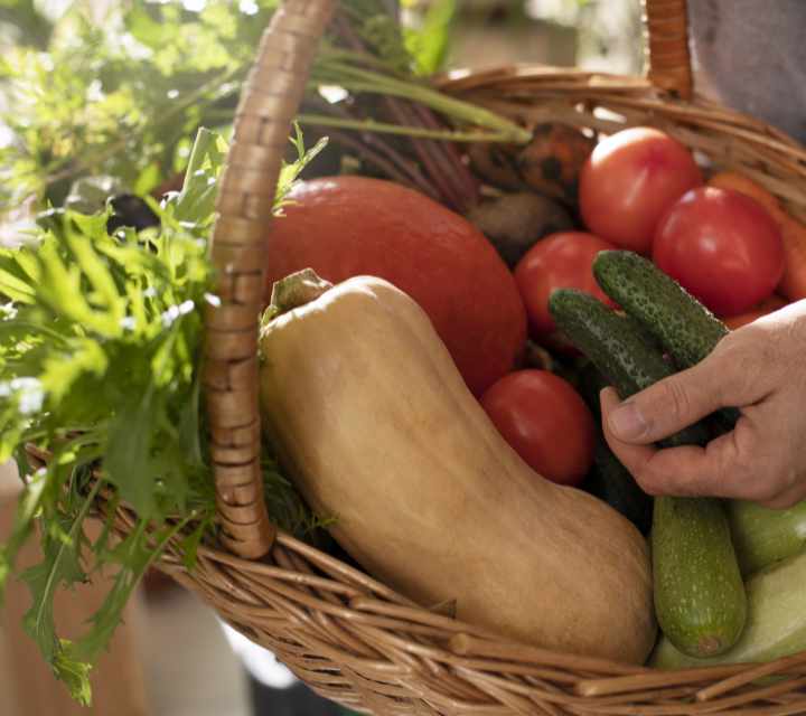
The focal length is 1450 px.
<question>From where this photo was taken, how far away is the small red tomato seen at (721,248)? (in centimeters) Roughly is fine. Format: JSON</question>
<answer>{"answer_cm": 76}</answer>
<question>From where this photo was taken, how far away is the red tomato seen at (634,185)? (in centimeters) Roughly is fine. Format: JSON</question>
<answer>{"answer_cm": 81}</answer>
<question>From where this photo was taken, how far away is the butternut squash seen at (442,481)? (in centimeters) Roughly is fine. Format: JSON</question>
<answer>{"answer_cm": 60}</answer>
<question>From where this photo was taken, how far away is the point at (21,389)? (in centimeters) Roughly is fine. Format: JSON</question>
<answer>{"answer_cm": 53}</answer>
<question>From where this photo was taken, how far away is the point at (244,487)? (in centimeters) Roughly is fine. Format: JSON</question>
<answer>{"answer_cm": 56}</answer>
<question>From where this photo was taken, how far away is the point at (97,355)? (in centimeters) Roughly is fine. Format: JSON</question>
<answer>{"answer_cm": 52}</answer>
